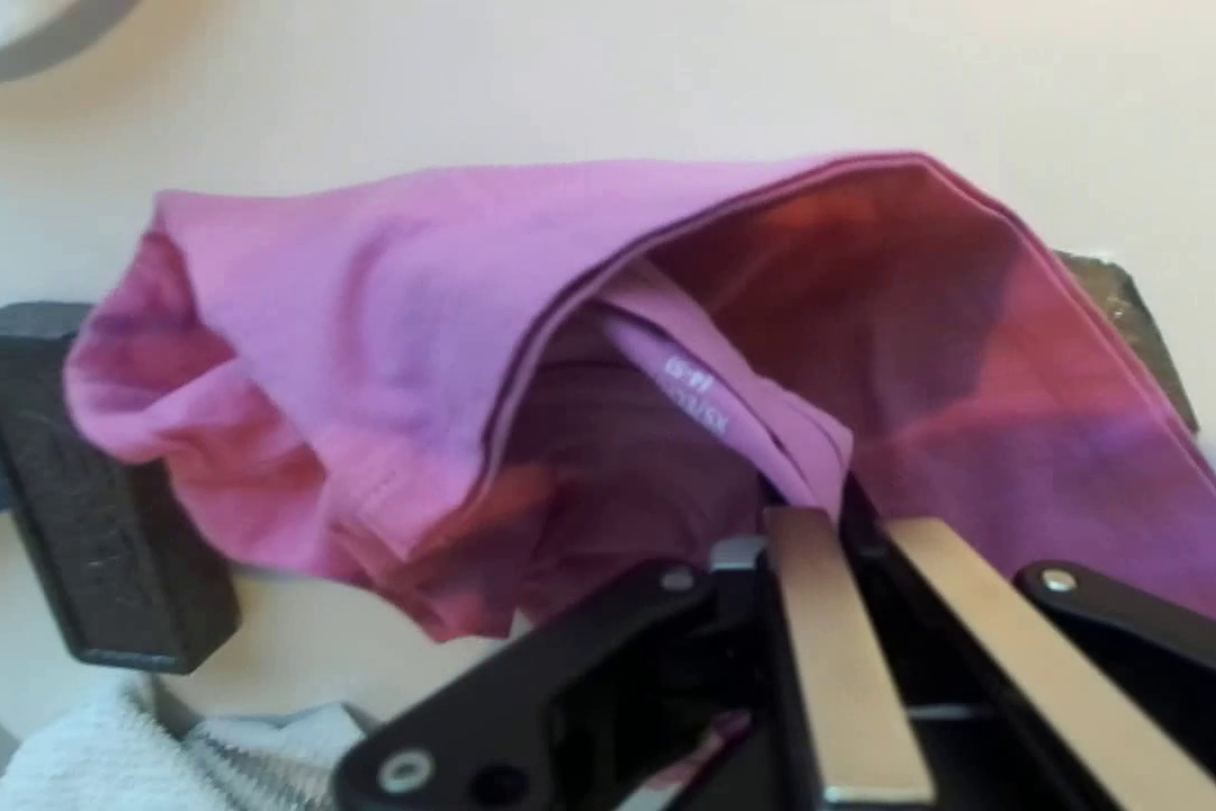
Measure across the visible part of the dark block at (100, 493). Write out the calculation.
Real size ≈ 13.1 cm
Endpoints: (20, 303), (177, 674)
Apparent size = sqrt((177 - 20)^2 + (674 - 303)^2) = 403 px
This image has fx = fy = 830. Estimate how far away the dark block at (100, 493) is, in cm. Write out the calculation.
Depth = focal length * real size / apparent size = 830 * 13.1 / 403 = 27.0 cm
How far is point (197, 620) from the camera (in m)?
0.28
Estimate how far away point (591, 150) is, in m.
0.21
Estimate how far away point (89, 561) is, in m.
0.27
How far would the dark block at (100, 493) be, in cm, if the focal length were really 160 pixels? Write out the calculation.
Depth = focal length * real size / apparent size = 160 * 13.1 / 403 = 5.2 cm
